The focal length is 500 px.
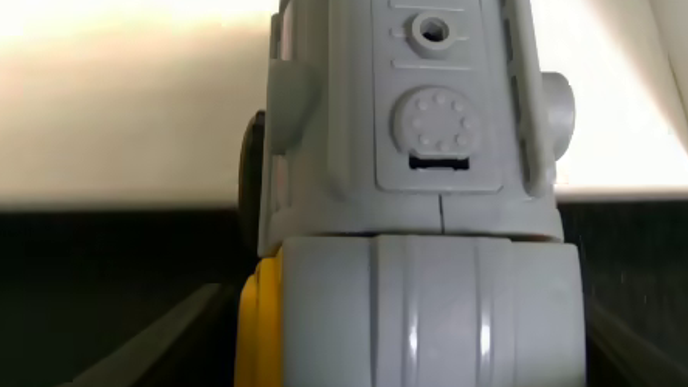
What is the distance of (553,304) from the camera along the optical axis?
6.8 cm

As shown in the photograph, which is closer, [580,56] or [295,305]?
[295,305]

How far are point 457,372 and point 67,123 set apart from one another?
14.6cm

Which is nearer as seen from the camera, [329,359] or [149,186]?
[329,359]

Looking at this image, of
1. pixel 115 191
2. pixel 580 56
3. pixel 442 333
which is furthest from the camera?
pixel 580 56

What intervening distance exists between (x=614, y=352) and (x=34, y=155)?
0.162 metres

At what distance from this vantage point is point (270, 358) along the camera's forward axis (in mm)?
70

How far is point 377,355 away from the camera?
0.065 metres

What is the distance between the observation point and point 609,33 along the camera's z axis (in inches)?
7.18

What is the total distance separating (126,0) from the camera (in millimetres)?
175

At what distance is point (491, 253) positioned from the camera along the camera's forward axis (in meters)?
0.067

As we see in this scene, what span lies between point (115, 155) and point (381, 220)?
0.387 feet

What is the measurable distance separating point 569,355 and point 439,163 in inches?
1.21

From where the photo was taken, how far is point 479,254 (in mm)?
67

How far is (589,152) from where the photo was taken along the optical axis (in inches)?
6.53

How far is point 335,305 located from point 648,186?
0.142 meters

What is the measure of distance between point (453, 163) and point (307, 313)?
2.9 centimetres

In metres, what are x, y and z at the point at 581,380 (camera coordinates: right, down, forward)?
(0.031, 0.025, 0.066)

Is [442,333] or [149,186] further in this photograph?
[149,186]

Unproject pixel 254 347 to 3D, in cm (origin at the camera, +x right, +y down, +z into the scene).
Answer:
(-1.3, 2.3, 7.6)

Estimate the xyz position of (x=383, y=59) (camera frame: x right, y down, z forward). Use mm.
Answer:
(6, -20, 74)

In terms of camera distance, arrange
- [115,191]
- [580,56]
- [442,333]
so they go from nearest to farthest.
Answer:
[442,333]
[115,191]
[580,56]

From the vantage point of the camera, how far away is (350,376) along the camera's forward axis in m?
0.065
